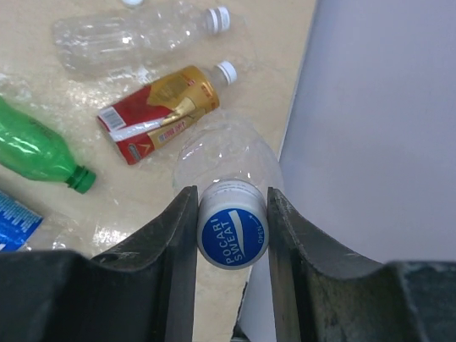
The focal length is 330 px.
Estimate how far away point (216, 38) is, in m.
0.476
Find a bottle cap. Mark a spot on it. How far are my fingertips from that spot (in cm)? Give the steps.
Where the fingertips would meet: at (234, 194), depth ≈ 14.9 cm
Bottle cap: at (232, 225), depth ≈ 12.6 cm
Forward = object depth - fingertip depth = 12.6 - 14.9 = -2.3 cm
Right of the fingertips ≈ -0.1 cm
Down from the fingertips ≈ 0.9 cm
Distance = √(forward² + right² + down²) = √((-2.3)² + (-0.1)² + 0.9²) = 2.5 cm
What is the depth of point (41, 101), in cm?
40.2
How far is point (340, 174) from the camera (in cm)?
41.0
